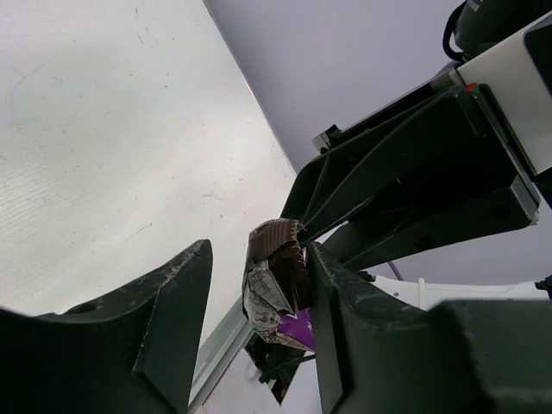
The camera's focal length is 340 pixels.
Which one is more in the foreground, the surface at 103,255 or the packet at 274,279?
packet at 274,279

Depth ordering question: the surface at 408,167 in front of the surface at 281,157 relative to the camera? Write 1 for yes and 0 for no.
1

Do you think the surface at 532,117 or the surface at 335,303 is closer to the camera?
surface at 335,303

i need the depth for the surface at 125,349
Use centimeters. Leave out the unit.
6.4

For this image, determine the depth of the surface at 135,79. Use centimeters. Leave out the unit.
43.0

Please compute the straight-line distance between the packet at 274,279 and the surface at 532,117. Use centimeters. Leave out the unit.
12.3

